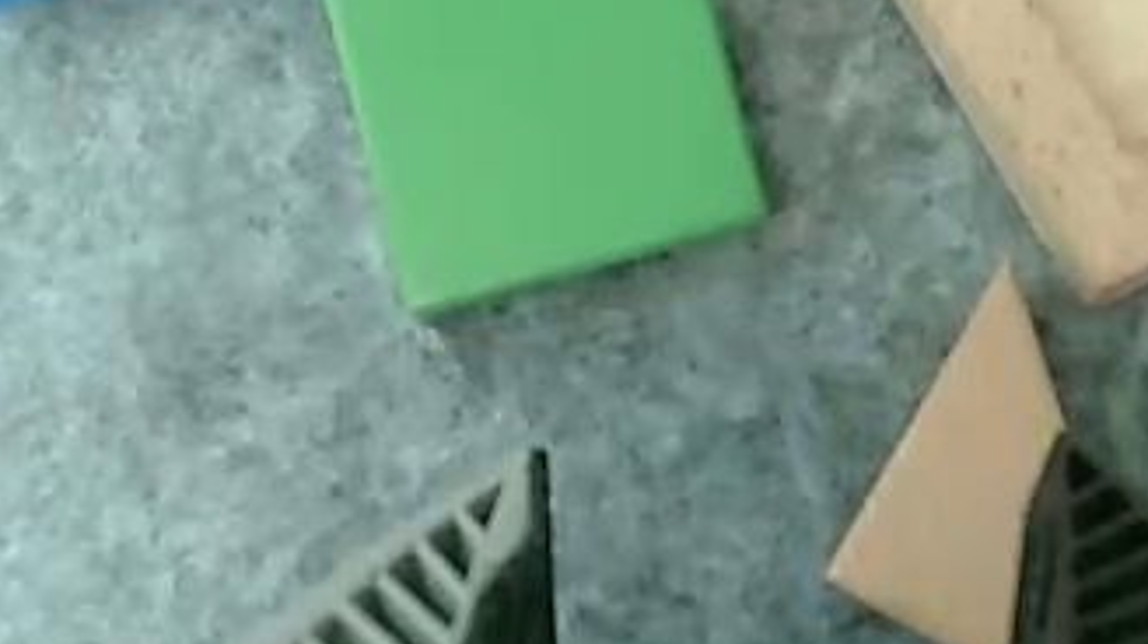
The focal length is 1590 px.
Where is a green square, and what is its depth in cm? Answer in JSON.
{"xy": [533, 54], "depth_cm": 13.1}
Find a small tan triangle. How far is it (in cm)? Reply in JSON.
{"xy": [929, 547], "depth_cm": 12.8}
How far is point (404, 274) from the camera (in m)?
0.129
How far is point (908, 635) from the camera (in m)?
0.139
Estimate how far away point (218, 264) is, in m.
0.146
